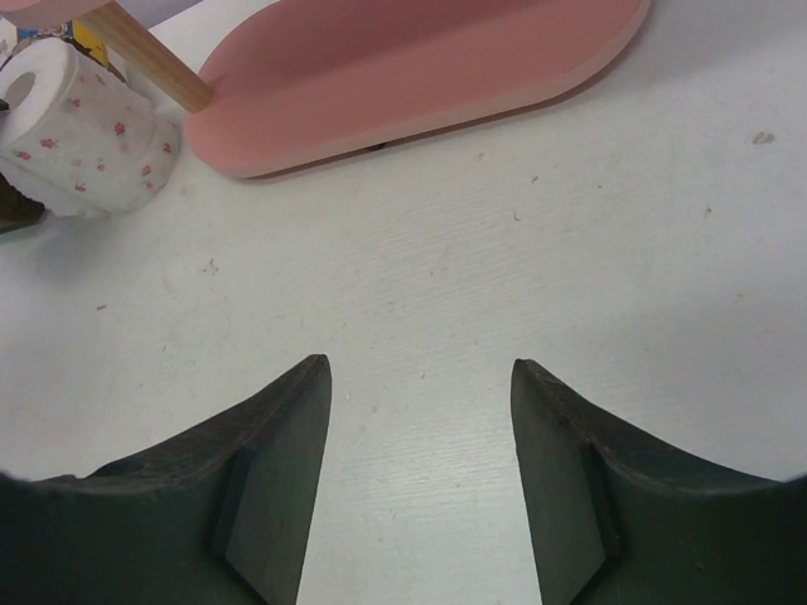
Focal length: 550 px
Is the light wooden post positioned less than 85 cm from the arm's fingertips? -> Yes
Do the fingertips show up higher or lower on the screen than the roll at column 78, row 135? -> Lower
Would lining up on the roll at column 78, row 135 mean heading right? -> No
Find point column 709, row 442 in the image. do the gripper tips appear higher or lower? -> Higher
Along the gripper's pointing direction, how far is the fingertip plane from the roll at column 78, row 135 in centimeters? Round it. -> 31 cm
